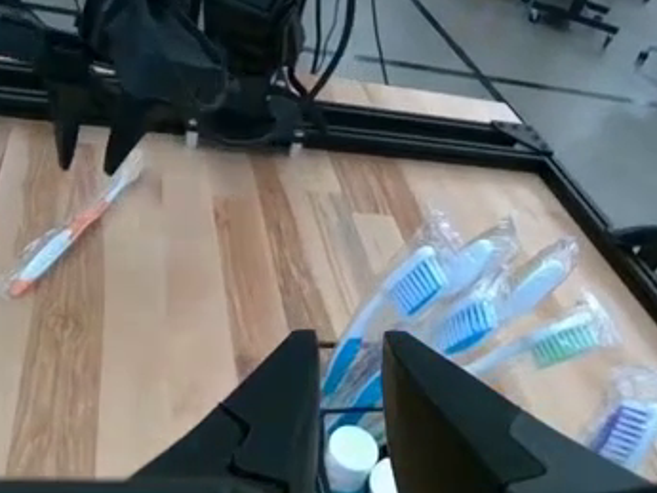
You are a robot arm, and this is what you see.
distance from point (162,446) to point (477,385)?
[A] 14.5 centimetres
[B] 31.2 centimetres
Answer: B
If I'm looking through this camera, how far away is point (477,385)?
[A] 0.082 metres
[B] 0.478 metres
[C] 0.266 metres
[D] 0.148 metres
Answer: A
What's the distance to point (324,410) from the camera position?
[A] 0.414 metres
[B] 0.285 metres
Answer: B
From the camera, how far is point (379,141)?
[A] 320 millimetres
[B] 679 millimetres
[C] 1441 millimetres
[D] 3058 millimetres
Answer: B
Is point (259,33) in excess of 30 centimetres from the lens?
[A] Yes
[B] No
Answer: A
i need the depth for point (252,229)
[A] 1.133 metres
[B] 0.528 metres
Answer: B
